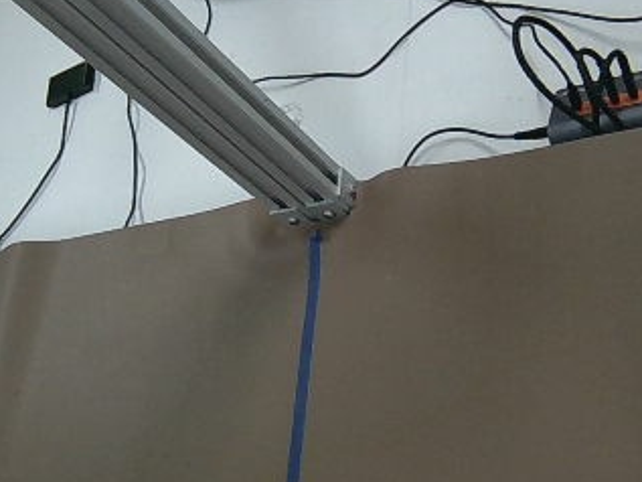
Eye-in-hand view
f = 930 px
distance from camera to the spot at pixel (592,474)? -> about 21.8 inches
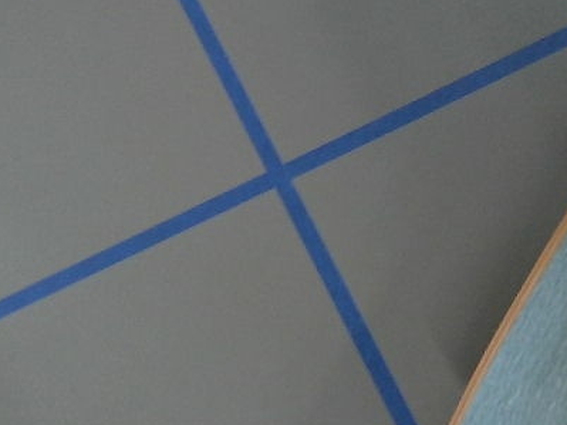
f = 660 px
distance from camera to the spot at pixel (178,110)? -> about 14.7 inches
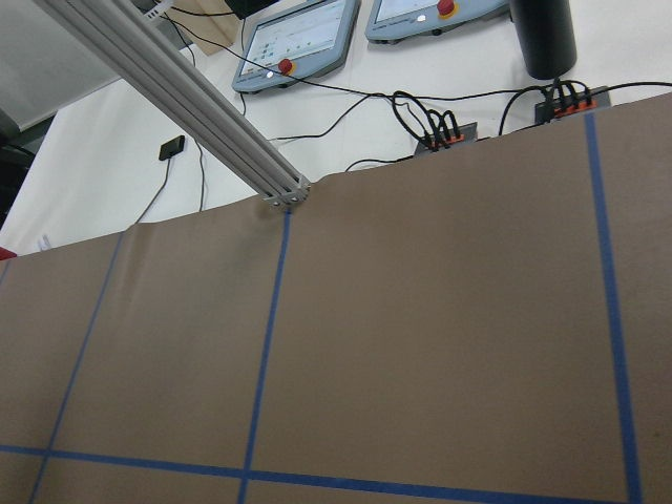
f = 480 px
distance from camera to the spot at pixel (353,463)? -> about 19.3 inches
